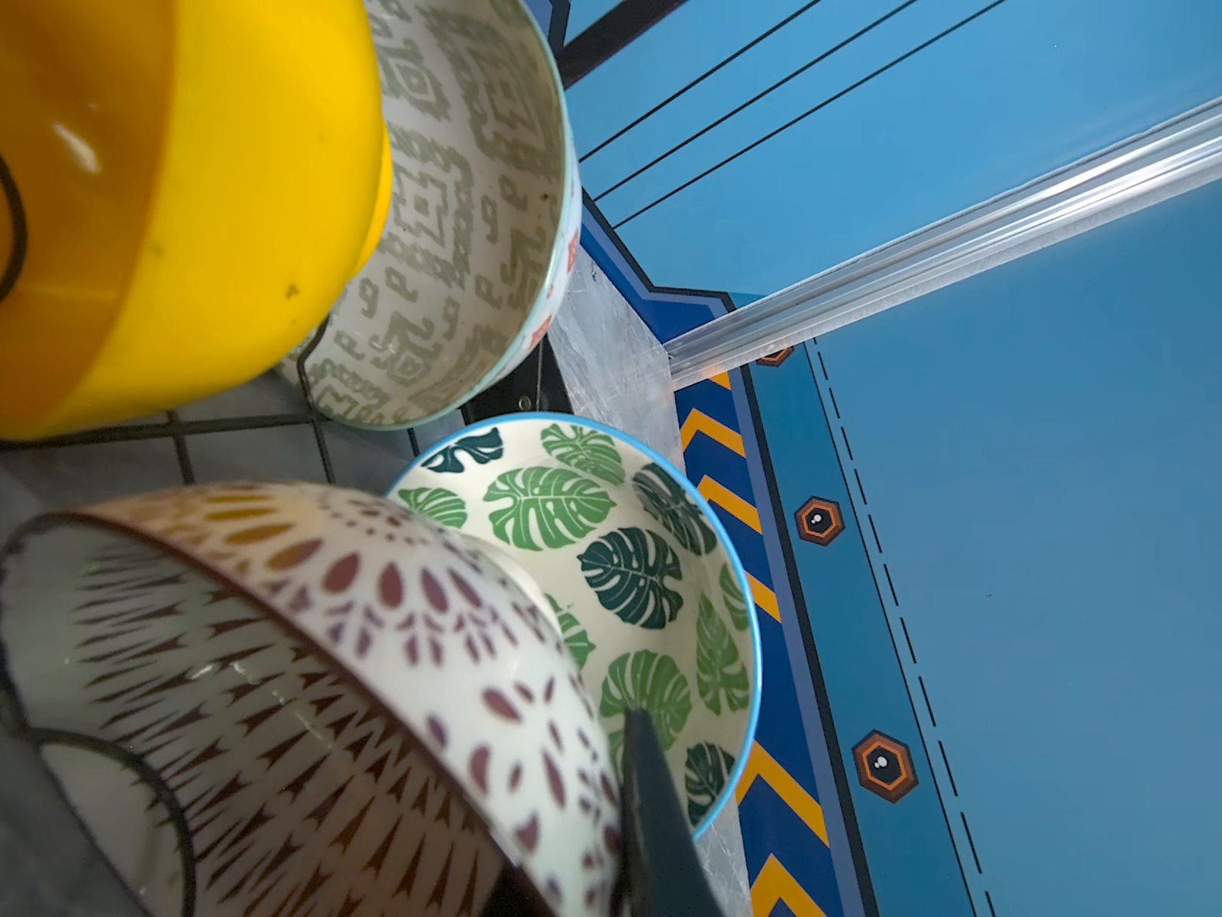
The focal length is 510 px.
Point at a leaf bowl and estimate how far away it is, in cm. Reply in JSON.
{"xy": [600, 539], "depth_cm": 18.3}
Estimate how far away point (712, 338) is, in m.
0.611
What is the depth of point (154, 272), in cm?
6.5
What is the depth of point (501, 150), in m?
0.172
